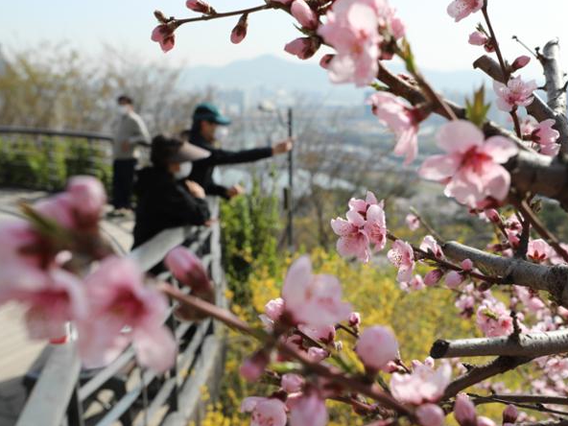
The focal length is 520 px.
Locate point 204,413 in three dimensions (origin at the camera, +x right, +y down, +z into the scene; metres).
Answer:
(-0.55, 1.40, 3.66)

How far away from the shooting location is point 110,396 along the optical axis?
3.41 m

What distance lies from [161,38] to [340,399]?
74 centimetres

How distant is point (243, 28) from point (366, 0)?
1.63ft

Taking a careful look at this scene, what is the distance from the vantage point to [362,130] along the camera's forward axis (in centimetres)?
1646

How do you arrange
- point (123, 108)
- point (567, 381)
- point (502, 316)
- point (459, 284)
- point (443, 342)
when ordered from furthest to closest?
point (123, 108) → point (567, 381) → point (502, 316) → point (459, 284) → point (443, 342)

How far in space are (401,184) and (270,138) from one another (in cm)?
435

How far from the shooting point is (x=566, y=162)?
1.63 ft

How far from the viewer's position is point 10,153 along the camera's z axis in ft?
31.9

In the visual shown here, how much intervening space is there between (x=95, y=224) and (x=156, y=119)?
19.5m

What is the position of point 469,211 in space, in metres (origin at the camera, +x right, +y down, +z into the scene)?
(0.32, 0.00, 0.89)

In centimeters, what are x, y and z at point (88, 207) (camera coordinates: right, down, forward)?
(-15, 0, 39)

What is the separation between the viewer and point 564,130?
3.32 ft

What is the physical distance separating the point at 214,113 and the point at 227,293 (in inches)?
75.8

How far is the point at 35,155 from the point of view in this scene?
9.55 m

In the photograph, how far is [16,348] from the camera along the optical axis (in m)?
3.82

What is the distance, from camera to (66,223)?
0.39 metres

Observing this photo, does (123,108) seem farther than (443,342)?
Yes

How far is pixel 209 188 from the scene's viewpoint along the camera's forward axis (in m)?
4.21

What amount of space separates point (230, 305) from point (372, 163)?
29.3 ft

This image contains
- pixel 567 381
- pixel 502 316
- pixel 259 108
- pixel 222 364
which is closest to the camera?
pixel 502 316

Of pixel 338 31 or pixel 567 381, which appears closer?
pixel 338 31
